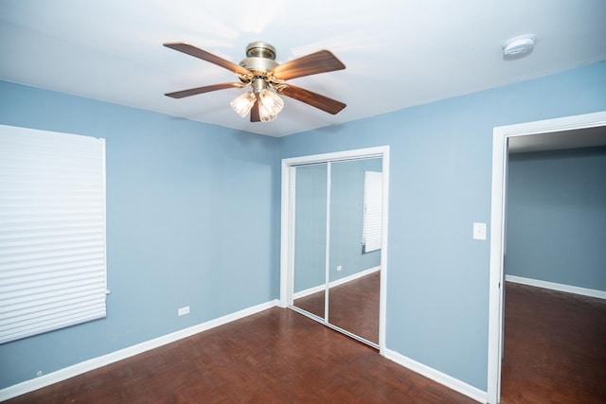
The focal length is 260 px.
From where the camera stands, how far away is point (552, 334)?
3117mm

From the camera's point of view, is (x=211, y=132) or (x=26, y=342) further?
(x=211, y=132)

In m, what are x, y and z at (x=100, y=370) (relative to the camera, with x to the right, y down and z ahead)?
(-1.86, 1.55, 2.43)

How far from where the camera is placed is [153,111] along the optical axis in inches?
108

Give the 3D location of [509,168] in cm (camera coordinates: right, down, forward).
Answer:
(416, -67, 530)

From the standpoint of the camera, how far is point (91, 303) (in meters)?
2.40

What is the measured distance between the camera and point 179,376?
2393 mm

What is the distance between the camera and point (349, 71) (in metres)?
1.83

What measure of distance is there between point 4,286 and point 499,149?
3.97 m

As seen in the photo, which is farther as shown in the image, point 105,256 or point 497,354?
point 105,256

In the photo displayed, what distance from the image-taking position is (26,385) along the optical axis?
213 cm

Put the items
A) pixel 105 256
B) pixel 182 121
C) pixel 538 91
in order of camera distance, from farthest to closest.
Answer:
pixel 182 121 > pixel 105 256 > pixel 538 91

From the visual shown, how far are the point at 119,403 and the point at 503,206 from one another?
3.36m

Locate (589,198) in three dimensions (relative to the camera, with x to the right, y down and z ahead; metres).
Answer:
(4.73, -0.06, 4.35)

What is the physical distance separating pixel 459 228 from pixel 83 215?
330 centimetres

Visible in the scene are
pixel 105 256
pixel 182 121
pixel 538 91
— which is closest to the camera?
pixel 538 91

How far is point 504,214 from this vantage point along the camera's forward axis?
2053mm

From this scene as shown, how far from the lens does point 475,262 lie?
217 centimetres

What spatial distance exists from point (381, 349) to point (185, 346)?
209 cm

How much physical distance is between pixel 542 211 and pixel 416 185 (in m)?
4.07

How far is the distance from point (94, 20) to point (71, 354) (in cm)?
268

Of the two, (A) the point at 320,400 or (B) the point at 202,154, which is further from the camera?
(B) the point at 202,154

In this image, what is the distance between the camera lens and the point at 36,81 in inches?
81.1
